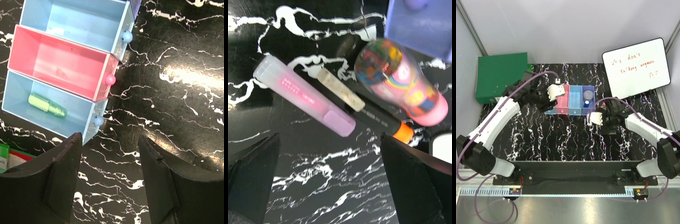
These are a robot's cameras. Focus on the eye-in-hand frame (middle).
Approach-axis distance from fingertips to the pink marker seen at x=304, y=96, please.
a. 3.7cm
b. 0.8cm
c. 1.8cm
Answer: a. 3.7cm
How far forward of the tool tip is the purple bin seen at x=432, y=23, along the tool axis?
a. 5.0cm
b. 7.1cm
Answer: a. 5.0cm
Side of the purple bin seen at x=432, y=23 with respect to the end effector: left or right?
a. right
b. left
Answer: a. right
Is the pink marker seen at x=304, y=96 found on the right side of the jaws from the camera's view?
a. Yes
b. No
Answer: b. No
